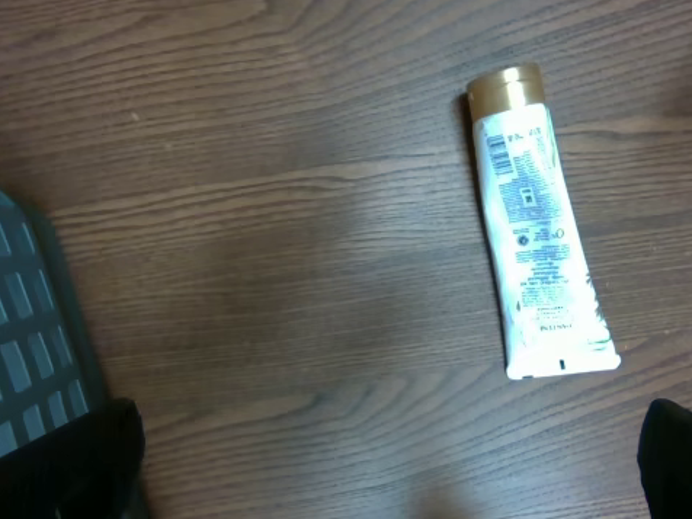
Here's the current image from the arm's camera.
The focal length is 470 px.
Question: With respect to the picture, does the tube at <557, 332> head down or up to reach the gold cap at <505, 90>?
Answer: Up

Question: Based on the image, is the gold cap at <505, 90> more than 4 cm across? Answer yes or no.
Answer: No

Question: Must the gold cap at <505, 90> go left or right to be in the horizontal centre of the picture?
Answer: Left

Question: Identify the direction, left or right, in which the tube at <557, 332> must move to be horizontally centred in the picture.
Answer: Left

